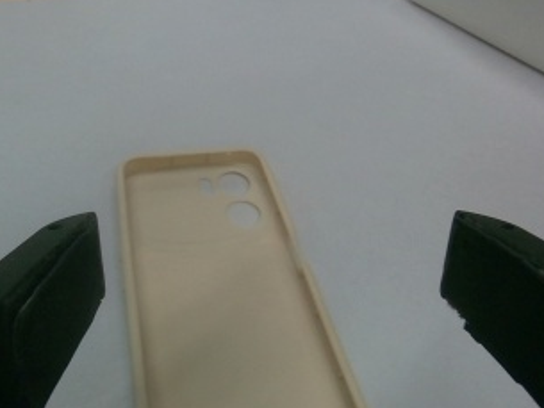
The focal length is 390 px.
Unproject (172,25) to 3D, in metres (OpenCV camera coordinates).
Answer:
(-0.083, -0.148, 0.313)

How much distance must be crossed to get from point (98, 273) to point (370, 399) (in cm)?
12.4

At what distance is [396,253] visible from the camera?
211 mm

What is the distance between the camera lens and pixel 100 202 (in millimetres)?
190

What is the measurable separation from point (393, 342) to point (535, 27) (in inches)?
13.47

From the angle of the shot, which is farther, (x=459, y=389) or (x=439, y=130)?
(x=439, y=130)

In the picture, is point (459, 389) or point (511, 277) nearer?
point (511, 277)

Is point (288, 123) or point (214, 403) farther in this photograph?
point (288, 123)

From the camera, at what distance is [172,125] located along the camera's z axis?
0.237m

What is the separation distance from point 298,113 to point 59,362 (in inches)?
9.12

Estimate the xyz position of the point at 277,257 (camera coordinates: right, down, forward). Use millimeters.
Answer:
(2, 26, 193)

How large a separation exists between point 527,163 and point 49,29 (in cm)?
36.1

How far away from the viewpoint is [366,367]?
167 millimetres

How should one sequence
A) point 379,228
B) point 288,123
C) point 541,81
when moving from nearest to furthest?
point 379,228
point 288,123
point 541,81

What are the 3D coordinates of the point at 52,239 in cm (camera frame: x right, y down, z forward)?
(-4.5, 0.7, 7.4)

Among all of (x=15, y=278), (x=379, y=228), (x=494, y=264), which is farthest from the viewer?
(x=379, y=228)

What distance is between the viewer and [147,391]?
0.140 metres

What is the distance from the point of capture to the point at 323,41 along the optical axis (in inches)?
13.67

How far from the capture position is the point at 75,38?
0.274m

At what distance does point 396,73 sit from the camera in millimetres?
336

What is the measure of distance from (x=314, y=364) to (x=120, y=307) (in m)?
0.085

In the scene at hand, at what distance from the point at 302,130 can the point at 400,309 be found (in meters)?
0.128

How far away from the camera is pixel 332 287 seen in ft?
0.619
